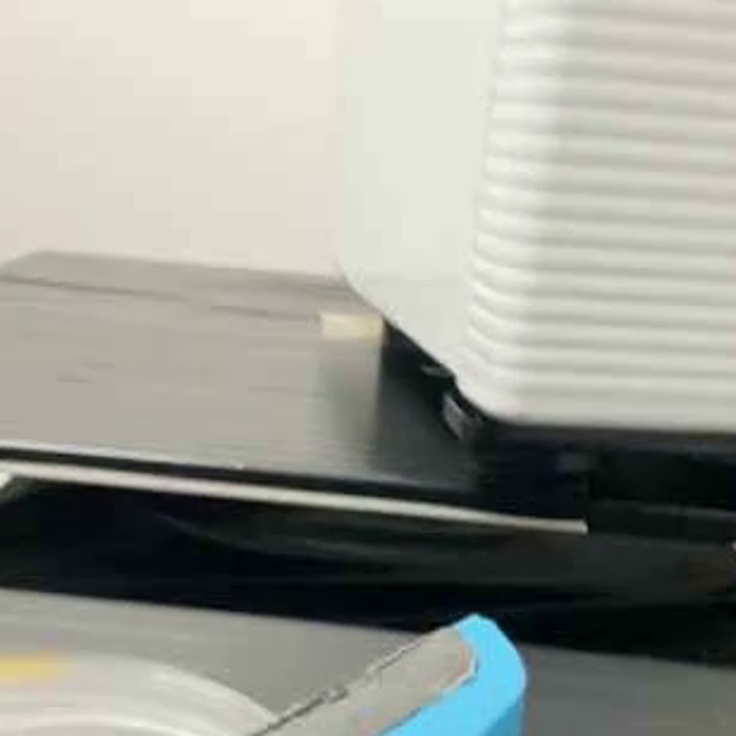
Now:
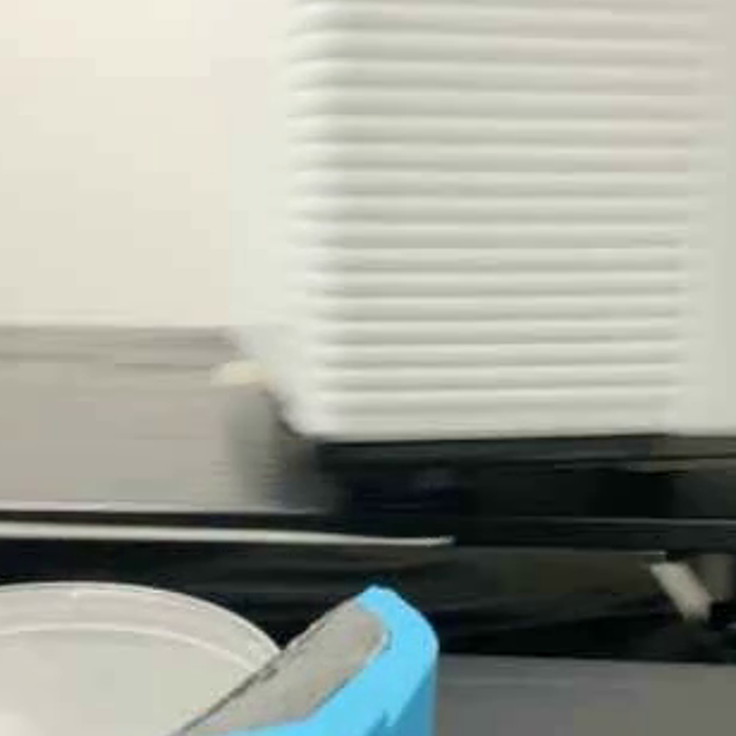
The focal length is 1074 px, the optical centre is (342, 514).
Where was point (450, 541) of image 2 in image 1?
[581, 528]
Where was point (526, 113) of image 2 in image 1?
out of view
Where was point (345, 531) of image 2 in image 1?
[485, 508]
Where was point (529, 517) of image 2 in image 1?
[677, 508]
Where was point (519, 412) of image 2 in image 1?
[702, 404]
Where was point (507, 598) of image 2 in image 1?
[589, 574]
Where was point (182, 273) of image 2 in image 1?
[267, 214]
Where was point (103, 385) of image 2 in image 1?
[206, 329]
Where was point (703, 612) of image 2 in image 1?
out of view
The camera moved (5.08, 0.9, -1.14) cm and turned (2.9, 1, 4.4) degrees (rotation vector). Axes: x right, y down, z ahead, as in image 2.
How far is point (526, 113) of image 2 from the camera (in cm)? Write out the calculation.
Match in image 1: out of view, so can't triangulate
Depth ≈ 34.9 cm
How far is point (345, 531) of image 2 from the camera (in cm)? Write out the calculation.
Match in image 1: (485, 508)
Lens distortion: small
Corrected for the turn = (485, 508) rotated by (-2.9, -1, -4.4) degrees = (467, 552)
Disparity in x = 467 - 345 = 122 px
Pixels from centre = 467 - 342 = 125 px
Depth = (focal length * move right - pixels from centre * move ahead) / disparity = (1074 * 5.08 - 125 * (-1.14)) / 122 = (5455.92 - (-142.5)) / 122 = 5598.42 / 122 = 45.9 cm
